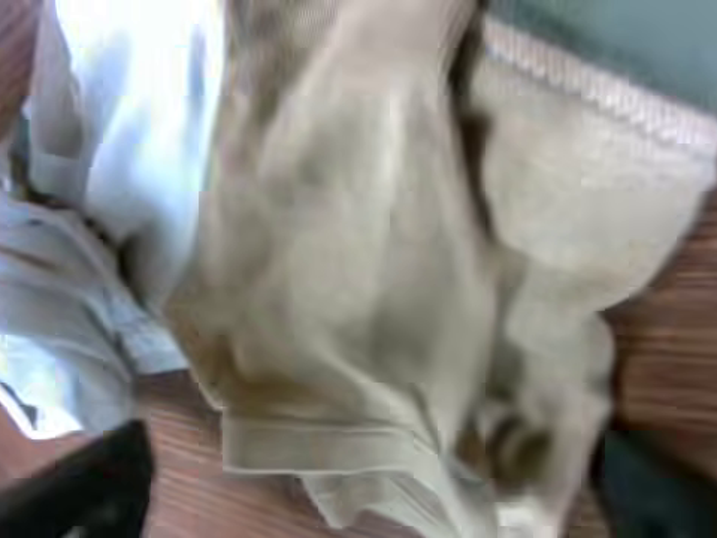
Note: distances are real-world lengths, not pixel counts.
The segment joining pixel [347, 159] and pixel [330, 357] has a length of five centimetres.
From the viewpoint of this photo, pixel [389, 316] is ten centimetres away.
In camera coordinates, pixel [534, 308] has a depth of eight centimetres.
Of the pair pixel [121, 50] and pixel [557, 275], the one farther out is pixel [121, 50].
